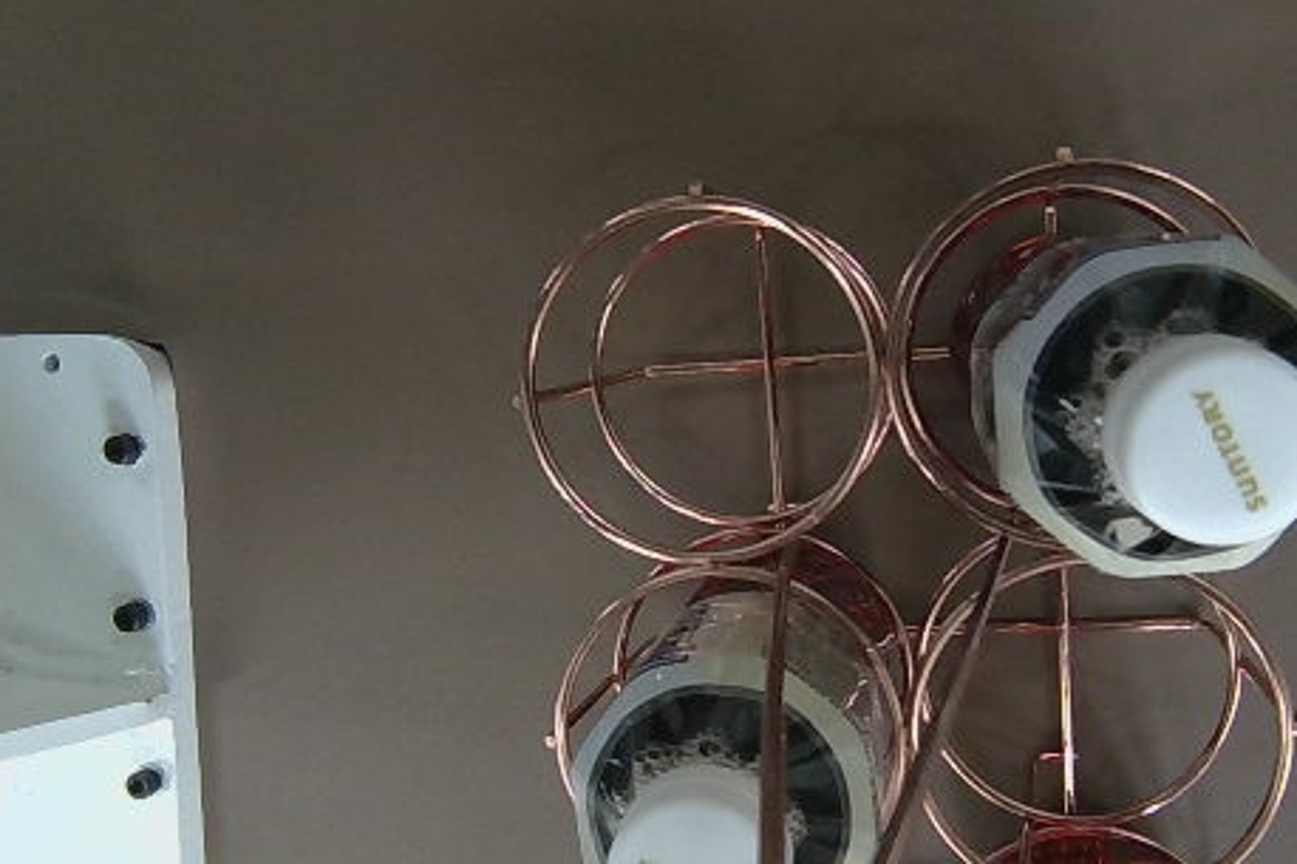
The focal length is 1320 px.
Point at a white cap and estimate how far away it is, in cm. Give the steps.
Position in the image: (1216, 437)
Endpoints: (1138, 359), (1296, 518)
Size in pixels = sqrt((1296 - 1138)^2 + (518 - 359)^2) = 224 px
Actual size: about 3.6 cm
Depth = focal length * actual size / size in pixels = 1320 * 3.6 / 224 = 21.2 cm
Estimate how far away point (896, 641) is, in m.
0.42
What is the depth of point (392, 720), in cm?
47.0
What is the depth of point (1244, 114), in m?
0.39
